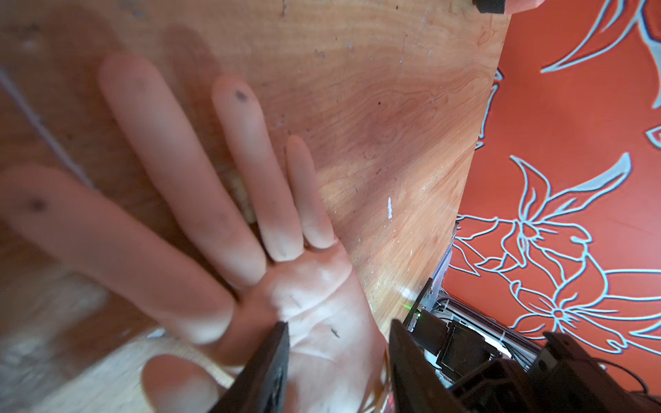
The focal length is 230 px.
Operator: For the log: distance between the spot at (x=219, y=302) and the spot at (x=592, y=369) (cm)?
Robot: 20.2 cm
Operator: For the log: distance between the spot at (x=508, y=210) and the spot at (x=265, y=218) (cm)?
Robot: 68.7 cm
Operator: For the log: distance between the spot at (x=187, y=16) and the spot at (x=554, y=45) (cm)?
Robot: 62.6 cm
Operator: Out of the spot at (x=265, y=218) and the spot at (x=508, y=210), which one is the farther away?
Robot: The spot at (x=508, y=210)
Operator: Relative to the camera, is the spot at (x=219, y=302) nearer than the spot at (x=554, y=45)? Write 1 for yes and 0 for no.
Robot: 1
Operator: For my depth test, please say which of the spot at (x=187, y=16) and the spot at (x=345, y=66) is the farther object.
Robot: The spot at (x=345, y=66)
